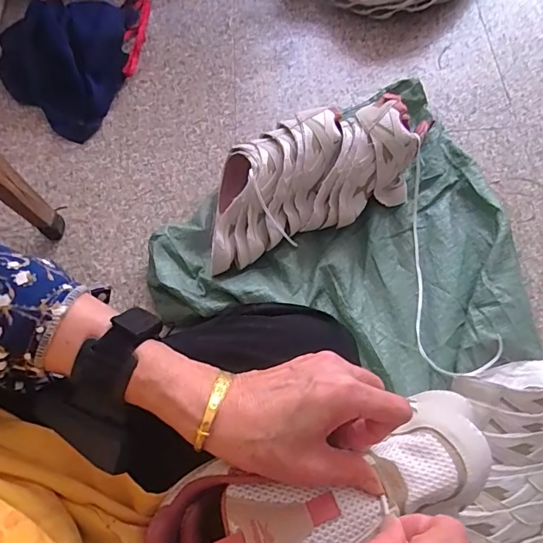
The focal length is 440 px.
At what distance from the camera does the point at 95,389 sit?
0.264 meters

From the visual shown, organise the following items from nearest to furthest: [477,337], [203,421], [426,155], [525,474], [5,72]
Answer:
[203,421], [525,474], [477,337], [426,155], [5,72]

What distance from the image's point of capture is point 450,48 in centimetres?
111.0

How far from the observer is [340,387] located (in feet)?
0.882

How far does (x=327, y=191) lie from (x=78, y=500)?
623 millimetres

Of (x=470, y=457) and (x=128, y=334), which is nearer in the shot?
(x=128, y=334)

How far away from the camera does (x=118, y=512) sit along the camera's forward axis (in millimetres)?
303

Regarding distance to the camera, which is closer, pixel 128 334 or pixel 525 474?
pixel 128 334

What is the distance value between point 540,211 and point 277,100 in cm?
62.9

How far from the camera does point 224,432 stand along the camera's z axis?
25.7 cm

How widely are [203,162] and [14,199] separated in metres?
0.386

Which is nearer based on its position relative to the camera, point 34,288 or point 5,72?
point 34,288

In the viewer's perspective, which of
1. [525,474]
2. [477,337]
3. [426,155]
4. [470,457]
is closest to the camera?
[470,457]

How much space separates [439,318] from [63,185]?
811mm

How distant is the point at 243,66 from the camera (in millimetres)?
1125

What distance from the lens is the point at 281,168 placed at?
77.9 centimetres

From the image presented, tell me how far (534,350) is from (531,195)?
1.157 feet

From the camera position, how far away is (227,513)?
283 millimetres

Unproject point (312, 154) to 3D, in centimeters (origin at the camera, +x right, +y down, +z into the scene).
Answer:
(7.3, -20.8, 78.1)

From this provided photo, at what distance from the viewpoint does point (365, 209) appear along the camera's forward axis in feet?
2.865

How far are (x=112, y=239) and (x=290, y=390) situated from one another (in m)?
0.710

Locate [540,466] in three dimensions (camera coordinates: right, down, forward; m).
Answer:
(0.355, 0.257, 0.582)

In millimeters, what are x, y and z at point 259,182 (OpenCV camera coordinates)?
(-21, -153, 761)
